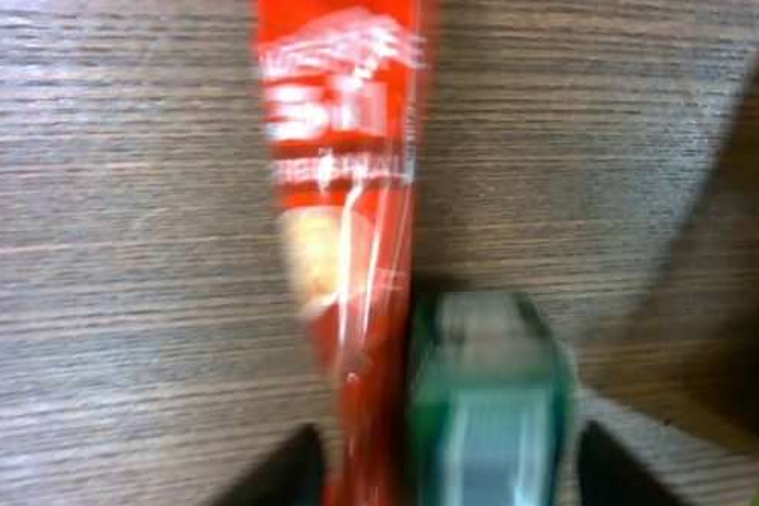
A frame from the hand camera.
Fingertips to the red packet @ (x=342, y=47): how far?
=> 7.2 centimeters
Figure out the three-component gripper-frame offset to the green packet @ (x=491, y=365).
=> right 0.7 centimeters, up 2.0 centimeters and forward 0.1 centimeters
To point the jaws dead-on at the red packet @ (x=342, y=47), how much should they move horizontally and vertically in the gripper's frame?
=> left 1.5 centimeters and up 7.0 centimeters
